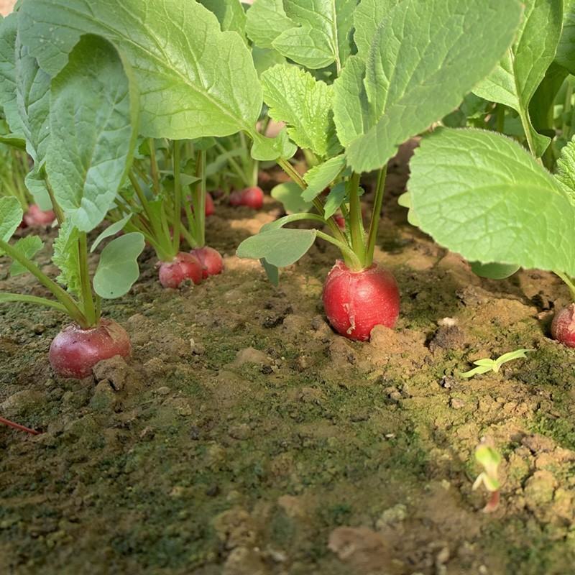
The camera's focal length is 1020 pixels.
depth from camera for the green leaf located at (x=90, y=131)
Tell me briefly. Approximately 33.4 cm.
If you measured straight from the small green sprout located at (x=494, y=363) to the green stem located at (x=376, y=215) with a ruler, what would you get? Tell me briefly. Straight line: 7.4 cm.
Which one is deeper in the image, the green stem located at (x=376, y=215) or the spot at (x=381, y=425)? Answer in a sentence. I think the green stem located at (x=376, y=215).
Give me the range from the camera to the small green sprout located at (x=494, y=363). Answer in a sentence. It's 35.9 cm away.
